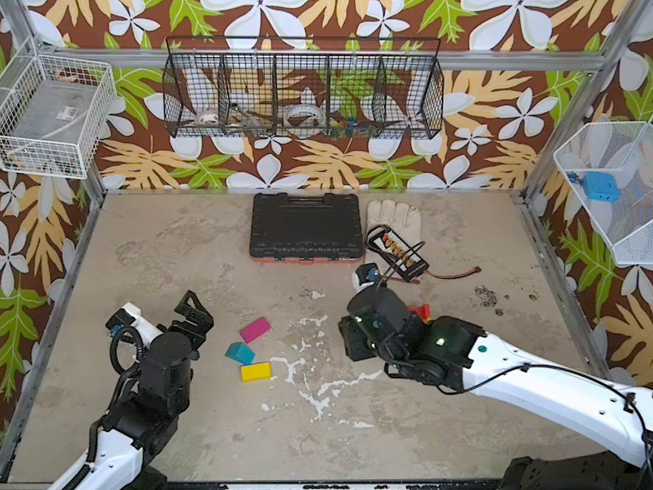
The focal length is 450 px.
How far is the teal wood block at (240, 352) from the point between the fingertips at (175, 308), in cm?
17.3
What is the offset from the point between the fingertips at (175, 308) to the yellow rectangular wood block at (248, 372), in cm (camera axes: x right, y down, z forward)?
12.7, 14.2, 8.1
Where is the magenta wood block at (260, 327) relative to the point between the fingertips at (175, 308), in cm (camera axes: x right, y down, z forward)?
14.6, 6.4, 14.3
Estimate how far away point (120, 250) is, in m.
1.11
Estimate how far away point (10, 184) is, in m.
0.88
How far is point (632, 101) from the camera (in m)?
0.89
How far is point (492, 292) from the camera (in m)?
1.03
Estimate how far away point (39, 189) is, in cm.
99.5
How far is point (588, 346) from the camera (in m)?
0.99
